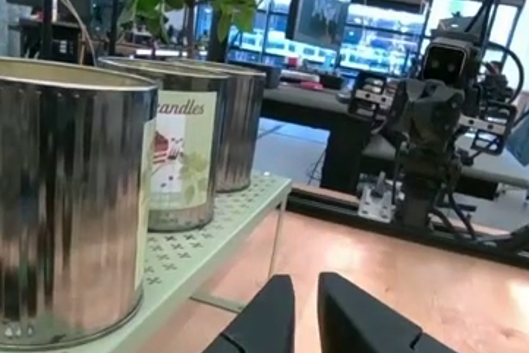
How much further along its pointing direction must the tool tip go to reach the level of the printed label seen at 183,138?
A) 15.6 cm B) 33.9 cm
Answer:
A
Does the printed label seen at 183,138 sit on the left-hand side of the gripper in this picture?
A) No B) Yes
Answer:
B
